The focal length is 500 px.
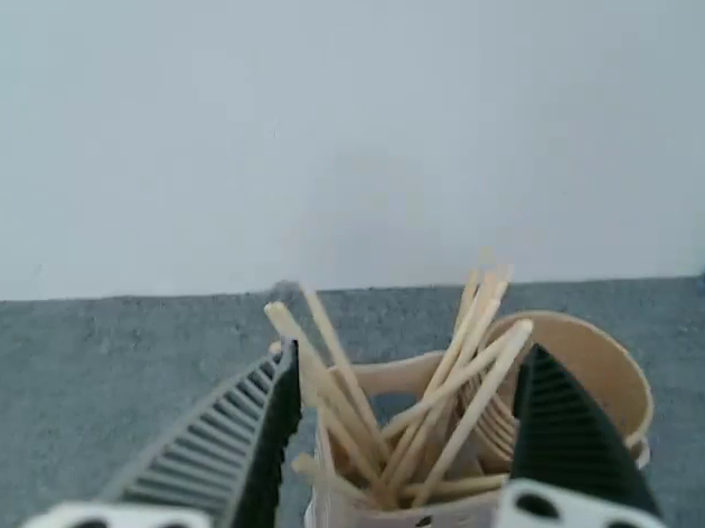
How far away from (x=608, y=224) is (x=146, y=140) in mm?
415

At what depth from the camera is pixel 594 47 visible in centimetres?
36.1

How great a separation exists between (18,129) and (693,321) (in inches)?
25.39

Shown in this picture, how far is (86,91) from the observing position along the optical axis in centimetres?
34.9

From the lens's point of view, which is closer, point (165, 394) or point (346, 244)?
point (165, 394)

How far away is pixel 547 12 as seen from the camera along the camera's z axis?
34.1 centimetres

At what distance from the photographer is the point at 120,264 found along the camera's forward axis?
1.503ft

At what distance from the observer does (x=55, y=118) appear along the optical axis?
14.18 inches

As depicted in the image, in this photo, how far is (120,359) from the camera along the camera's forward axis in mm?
417

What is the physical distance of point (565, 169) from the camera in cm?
43.6

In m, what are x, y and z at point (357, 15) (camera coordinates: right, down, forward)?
(0.003, -0.163, 0.333)

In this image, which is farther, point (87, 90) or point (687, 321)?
point (687, 321)

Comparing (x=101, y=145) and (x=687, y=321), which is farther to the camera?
(x=687, y=321)

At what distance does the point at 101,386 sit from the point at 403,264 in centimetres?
28.6

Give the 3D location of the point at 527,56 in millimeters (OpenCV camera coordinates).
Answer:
(125, -148, 363)

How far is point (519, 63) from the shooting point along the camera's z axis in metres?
0.366

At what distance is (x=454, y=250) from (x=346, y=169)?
148mm
